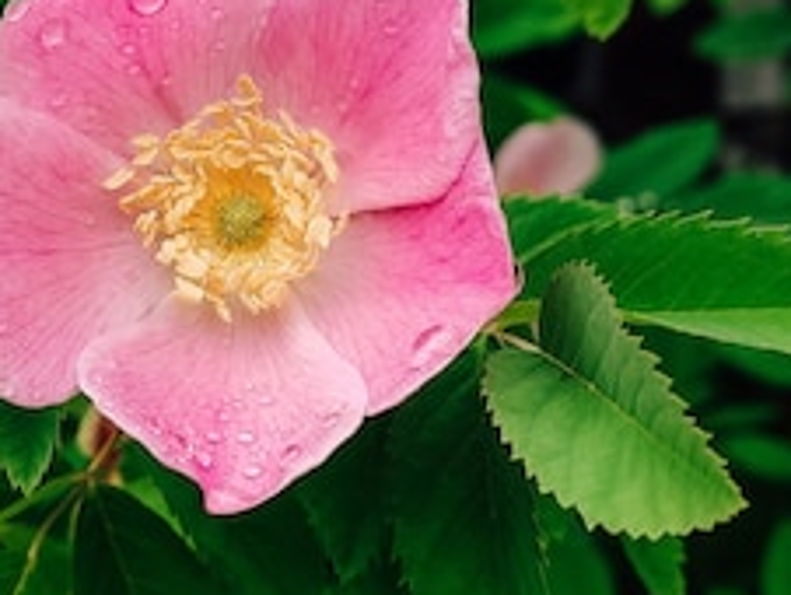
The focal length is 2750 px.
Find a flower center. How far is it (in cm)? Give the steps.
Position in the image: (232, 201)
Endpoints: (138, 138), (316, 260)
Apparent span = sqrt((316 - 138)^2 + (260 - 138)^2) = 216 px
True span: about 2.1 cm
Depth = focal length * true span / apparent span = 2750 * 2.1 / 216 = 26.7 cm
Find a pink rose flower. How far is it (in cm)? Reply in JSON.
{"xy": [222, 194], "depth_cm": 27.2}
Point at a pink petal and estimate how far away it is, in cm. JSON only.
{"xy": [376, 50], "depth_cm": 26.3}
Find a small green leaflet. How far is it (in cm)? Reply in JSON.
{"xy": [712, 274], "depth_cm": 25.2}
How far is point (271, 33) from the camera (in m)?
0.268
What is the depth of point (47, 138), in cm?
26.2
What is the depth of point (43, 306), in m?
0.262
